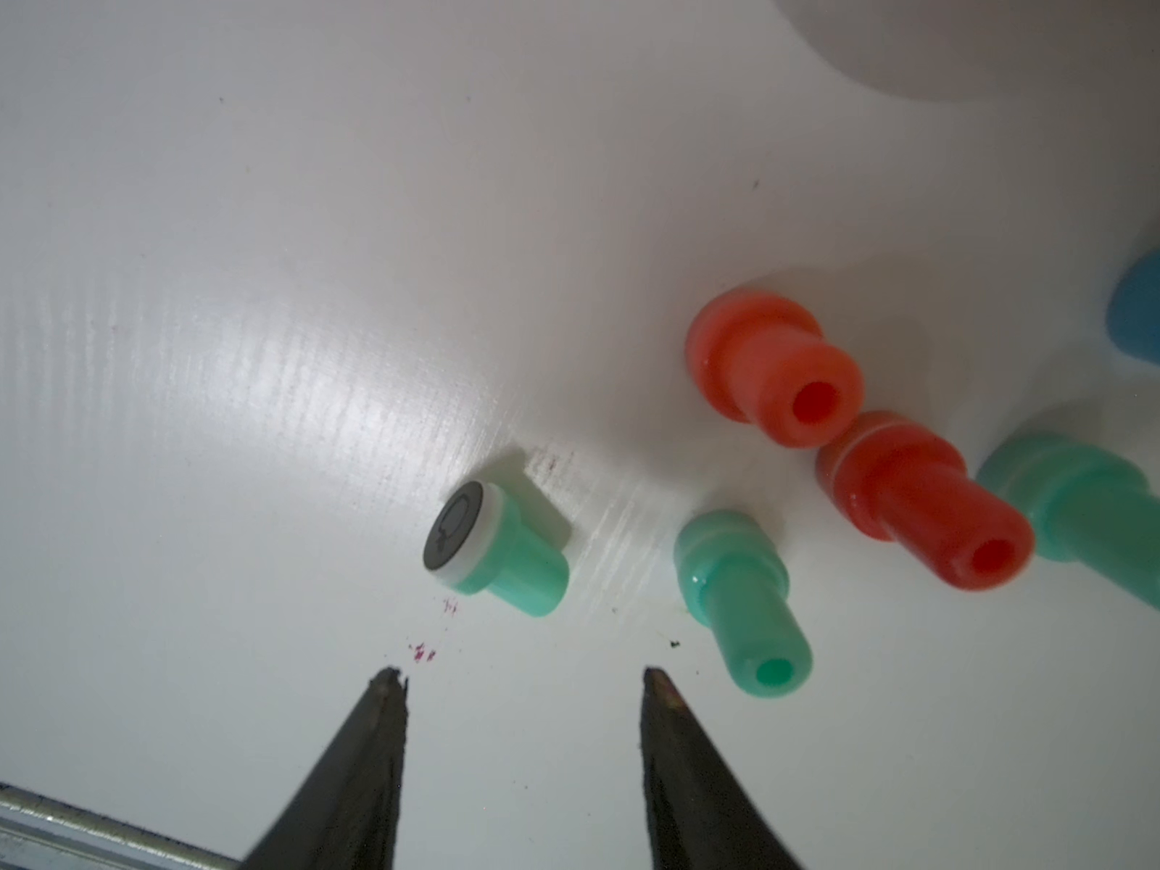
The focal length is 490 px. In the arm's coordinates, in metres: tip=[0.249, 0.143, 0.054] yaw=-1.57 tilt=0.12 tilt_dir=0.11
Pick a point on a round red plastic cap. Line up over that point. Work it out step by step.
Round red plastic cap: at (768, 373)
Spot straight below the gripper: (526, 594)
Offset right in the image ≈ 0.044 m
Offset up in the image ≈ 0.058 m
Image right, in the arm's axes = (cos(yaw), sin(yaw)) = (cos(-1.57), sin(-1.57)) = (0.001, -1.000)
Image up, in the arm's axes = (-sin(yaw), cos(yaw)) = (1.000, 0.001)
Move = offset right × image right + offset up × image up = 0.044 × (0.001, -1.000) + 0.058 × (1.000, 0.001) = (0.058, -0.044) m
Target = tip + move = (0.249, 0.143) + (0.058, -0.044) = (0.307, 0.099) m
Distance to move = √(0.058² + (-0.044)²) = 0.073 m
Lined up before moving (within 0.02 m)? 0.073 ≥ 0.02, so no
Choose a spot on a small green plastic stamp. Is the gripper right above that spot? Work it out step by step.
Small green plastic stamp: at (735, 581)
Spot straight below the gripper: (526, 594)
Offset right in the image ≈ 0.050 m
Offset up in the image ≈ 0.007 m
Image right, in the arm's axes = (cos(yaw), sin(yaw)) = (cos(-1.57), sin(-1.57)) = (0.001, -1.000)
Image up, in the arm's axes = (-sin(yaw), cos(yaw)) = (1.000, 0.001)
Move = offset right × image right + offset up × image up = 0.050 × (0.001, -1.000) + 0.007 × (1.000, 0.001) = (0.007, -0.050) m
Target = tip + move = (0.249, 0.143) + (0.007, -0.050) = (0.256, 0.093) m
Distance to move = √(0.007² + (-0.050)²) = 0.050 m
Lined up (within 0.02 m)? 0.050 ≥ 0.02, so no
